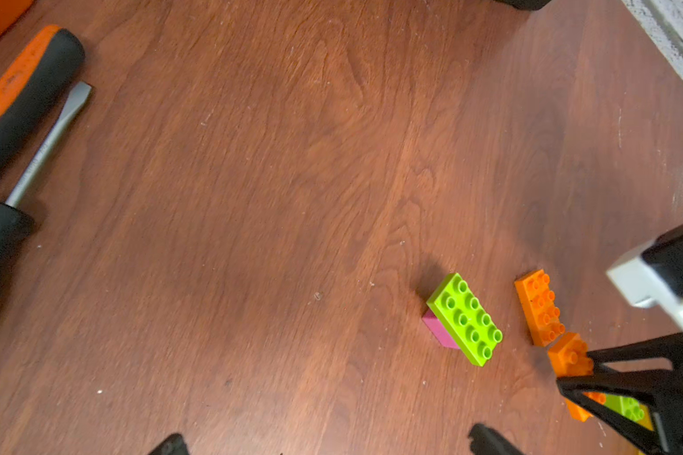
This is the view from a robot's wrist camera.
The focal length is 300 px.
Question: Seen from the wrist camera, if the arm fetches the pink brick near 430,320 and brings it back to the gripper's starting point, is the trip back a move to the left?
Answer: yes

Question: Suppose the picture is rotated 270 degrees clockwise. Is the lime-green brick near 454,305 then in the top or bottom half?
Answer: top

Question: Does the lime-green brick near 454,305 lie within pixel columns width / 2 to width?
Answer: yes

